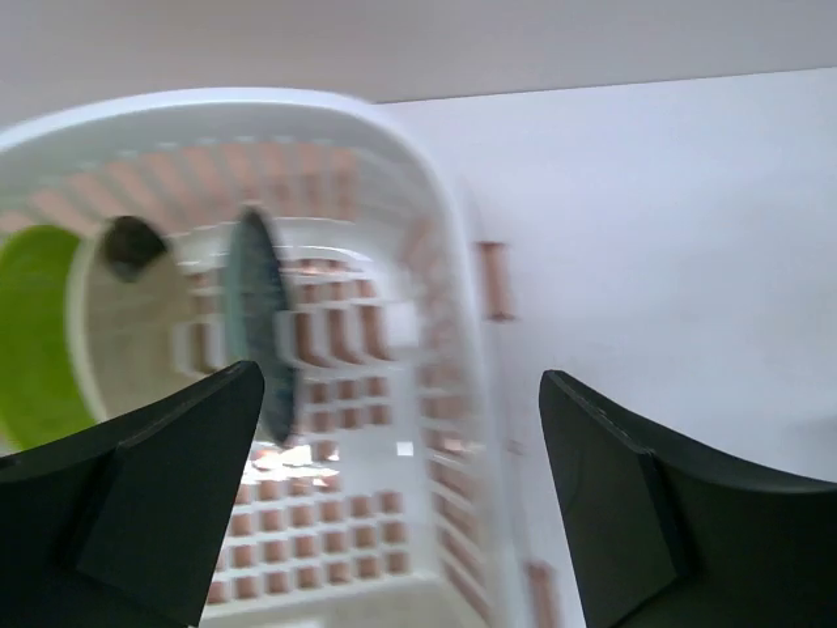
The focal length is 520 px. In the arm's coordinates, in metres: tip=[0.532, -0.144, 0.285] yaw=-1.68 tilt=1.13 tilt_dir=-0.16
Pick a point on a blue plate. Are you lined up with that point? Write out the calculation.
Blue plate: pixel (254, 288)
Going straight down, the gripper lands at: (376, 419)
Gap right in the picture ≈ -0.082 m
Gap up in the picture ≈ 0.077 m
Picture right, in the arm's axes = (cos(yaw), sin(yaw)) = (cos(-1.68), sin(-1.68)) = (-0.109, -0.994)
Picture up, in the arm's axes = (-sin(yaw), cos(yaw)) = (0.994, -0.109)
Move = gap right × picture right + gap up × picture up = -0.082 × (-0.109, -0.994) + 0.077 × (0.994, -0.109) = (0.085, 0.073) m
New position = tip + move = (0.532, -0.144) + (0.085, 0.073) = (0.617, -0.071) m
Distance to move = √(0.085² + 0.073²) = 0.112 m
Lined up (within 0.02 m)? 0.112 ≥ 0.02, so no
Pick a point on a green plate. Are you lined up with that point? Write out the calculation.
Green plate: pixel (42, 406)
Going straight down, the gripper lands at: (376, 419)
Gap right in the picture ≈ -0.182 m
Gap up in the picture ≈ -0.002 m
Picture right, in the arm's axes = (cos(yaw), sin(yaw)) = (cos(-1.68), sin(-1.68)) = (-0.109, -0.994)
Picture up, in the arm's axes = (-sin(yaw), cos(yaw)) = (0.994, -0.109)
Move = gap right × picture right + gap up × picture up = -0.182 × (-0.109, -0.994) + (-0.002) × (0.994, -0.109) = (0.018, 0.181) m
New position = tip + move = (0.532, -0.144) + (0.018, 0.181) = (0.550, 0.037) m
Distance to move = √(0.018² + 0.181²) = 0.182 m
Lined up (within 0.02 m)? 0.182 ≥ 0.02, so no
